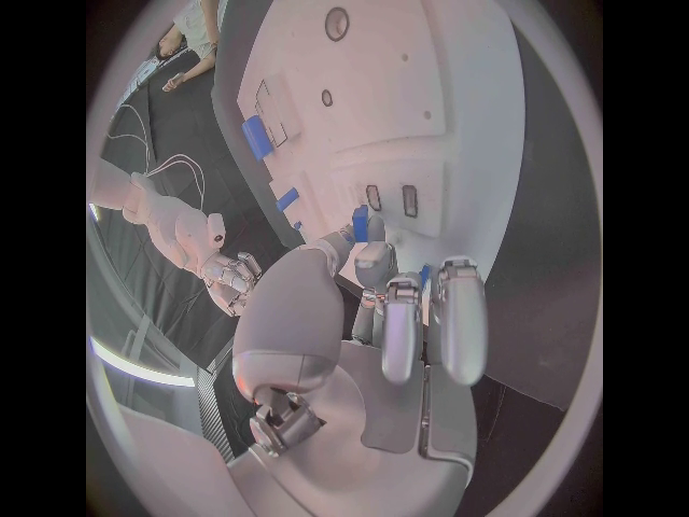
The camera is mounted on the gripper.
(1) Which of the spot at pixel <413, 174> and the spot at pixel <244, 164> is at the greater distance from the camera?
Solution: the spot at pixel <244, 164>
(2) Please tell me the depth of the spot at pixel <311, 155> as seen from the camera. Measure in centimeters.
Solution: about 16.7 centimeters
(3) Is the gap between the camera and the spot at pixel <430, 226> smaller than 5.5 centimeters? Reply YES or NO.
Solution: NO
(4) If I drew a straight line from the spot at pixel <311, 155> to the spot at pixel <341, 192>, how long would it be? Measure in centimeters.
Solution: about 5.7 centimeters
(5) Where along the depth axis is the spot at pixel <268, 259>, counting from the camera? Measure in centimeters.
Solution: about 124.3 centimeters
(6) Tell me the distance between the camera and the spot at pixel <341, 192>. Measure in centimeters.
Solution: about 17.0 centimeters
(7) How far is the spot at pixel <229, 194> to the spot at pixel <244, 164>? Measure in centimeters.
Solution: about 59.4 centimeters
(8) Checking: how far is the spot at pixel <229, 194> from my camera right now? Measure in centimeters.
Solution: about 79.1 centimeters
